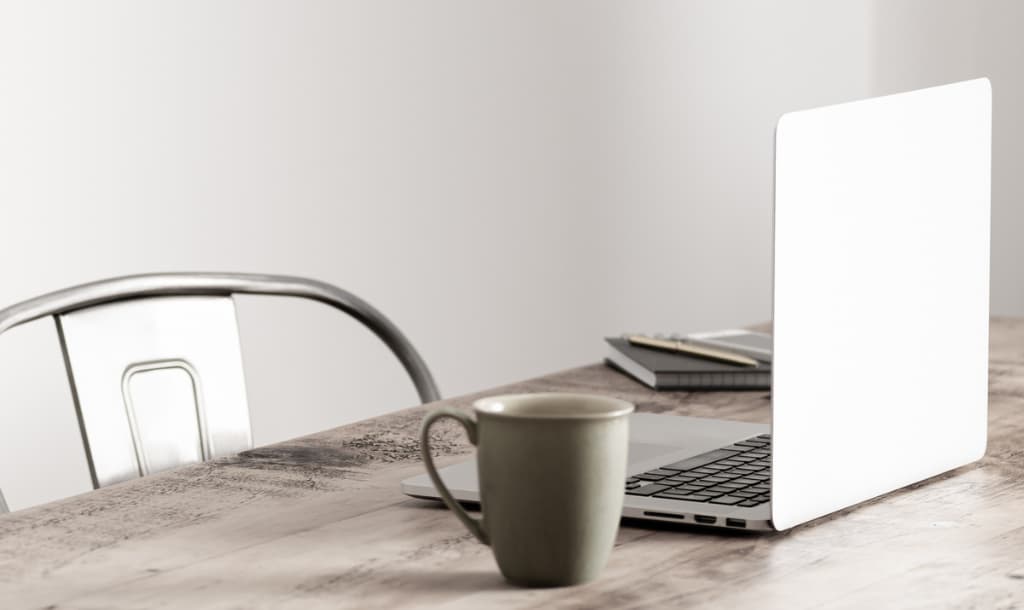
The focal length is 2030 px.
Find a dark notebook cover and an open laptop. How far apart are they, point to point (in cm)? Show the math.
Dark notebook cover: pixel (683, 369), depth ≈ 171.9 cm
Open laptop: pixel (845, 324), depth ≈ 122.8 cm
Gap in the image plane ≈ 7.1 cm
Depth gap = 171.9 − 122.8 = 49.1 cm
Straight-line distance = √(gap in the image plane² + depth gap²) = √(7.1² + 49.1²) = 49.6 cm
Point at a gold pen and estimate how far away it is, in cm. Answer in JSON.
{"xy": [692, 350], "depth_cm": 178.8}
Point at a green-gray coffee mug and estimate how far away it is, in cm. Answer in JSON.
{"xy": [545, 481], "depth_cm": 108.5}
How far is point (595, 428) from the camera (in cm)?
108.4
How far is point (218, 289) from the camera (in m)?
1.756
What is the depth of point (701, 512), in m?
1.218
